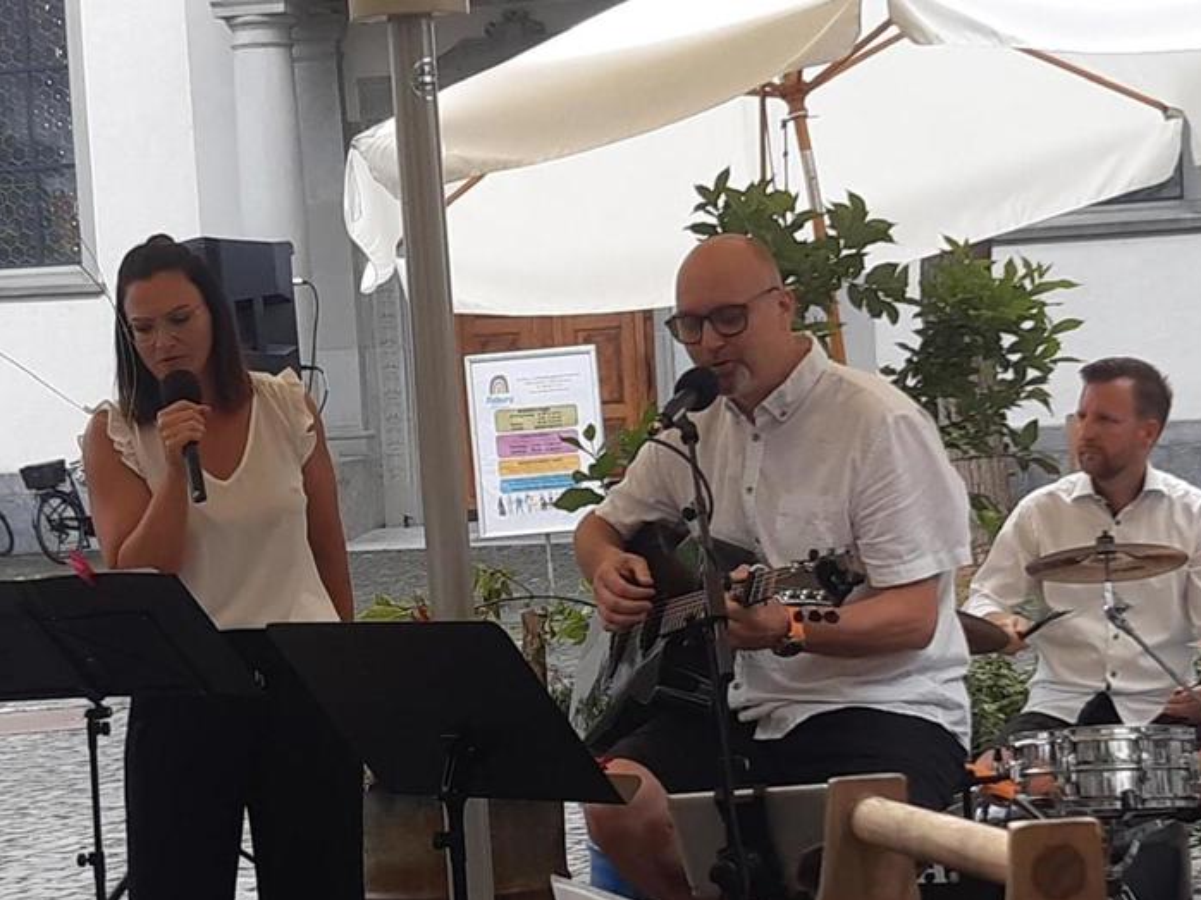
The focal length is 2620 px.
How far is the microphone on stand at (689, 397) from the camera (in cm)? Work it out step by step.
Edges: (657, 421), (720, 388)
Real size ≈ 13.5 cm
Apparent size = √((720 - 657)² + (421 - 388)²) = 71 px
Depth = focal length × real size / apparent size = 2620 × 13.5 / 71 = 498.2 cm
